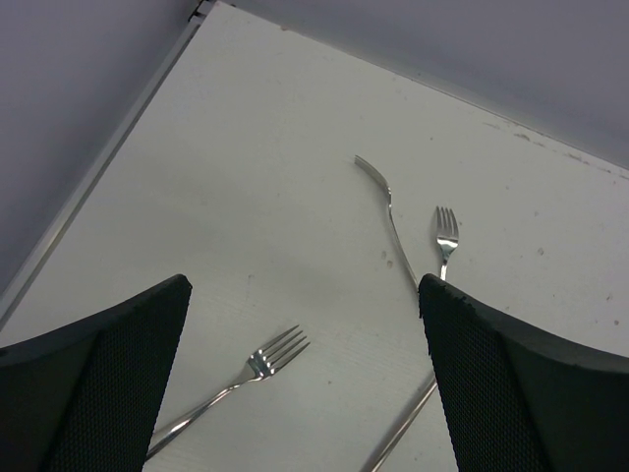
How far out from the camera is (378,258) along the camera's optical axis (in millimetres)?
397

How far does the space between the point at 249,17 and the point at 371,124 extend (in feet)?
0.679

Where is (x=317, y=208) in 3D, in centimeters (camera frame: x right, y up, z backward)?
(-0.3, 3.2, -40.4)

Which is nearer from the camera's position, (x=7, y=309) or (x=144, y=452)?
(x=144, y=452)

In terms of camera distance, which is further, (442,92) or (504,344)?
(442,92)

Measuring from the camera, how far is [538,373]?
0.070m

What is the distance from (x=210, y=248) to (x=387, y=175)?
0.207 meters

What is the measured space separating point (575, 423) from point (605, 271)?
0.469 m

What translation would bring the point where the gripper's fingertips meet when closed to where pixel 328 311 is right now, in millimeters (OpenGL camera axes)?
(16, -45, -223)

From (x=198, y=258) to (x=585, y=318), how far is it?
16.23 inches

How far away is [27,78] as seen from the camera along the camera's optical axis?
0.315 metres

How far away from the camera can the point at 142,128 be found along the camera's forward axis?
405 mm

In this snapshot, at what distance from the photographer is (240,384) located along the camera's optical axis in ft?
1.109

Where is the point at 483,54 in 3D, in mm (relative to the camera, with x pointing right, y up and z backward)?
(198, 225, -464)

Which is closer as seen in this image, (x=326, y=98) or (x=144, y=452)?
(x=144, y=452)

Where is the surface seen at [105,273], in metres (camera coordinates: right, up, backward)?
(-0.199, -0.032, -0.352)

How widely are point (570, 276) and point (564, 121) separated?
21.6 centimetres

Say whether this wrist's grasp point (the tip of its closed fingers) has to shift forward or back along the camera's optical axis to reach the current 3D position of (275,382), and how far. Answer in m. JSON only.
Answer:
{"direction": "forward", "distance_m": 0.196}

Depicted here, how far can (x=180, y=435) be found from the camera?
31.9 cm

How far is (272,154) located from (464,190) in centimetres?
22.1

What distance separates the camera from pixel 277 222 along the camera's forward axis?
1.290 feet

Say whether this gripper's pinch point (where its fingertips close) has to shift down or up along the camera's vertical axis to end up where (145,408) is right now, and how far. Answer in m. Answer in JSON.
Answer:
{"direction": "down", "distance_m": 0.027}

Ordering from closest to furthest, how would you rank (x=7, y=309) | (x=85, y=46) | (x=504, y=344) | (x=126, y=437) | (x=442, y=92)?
(x=504, y=344) → (x=126, y=437) → (x=7, y=309) → (x=85, y=46) → (x=442, y=92)

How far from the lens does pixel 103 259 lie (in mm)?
356

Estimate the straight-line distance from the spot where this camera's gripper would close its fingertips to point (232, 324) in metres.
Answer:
0.226

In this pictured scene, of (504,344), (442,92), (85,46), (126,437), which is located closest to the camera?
(504,344)

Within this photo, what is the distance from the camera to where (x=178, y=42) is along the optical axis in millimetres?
458
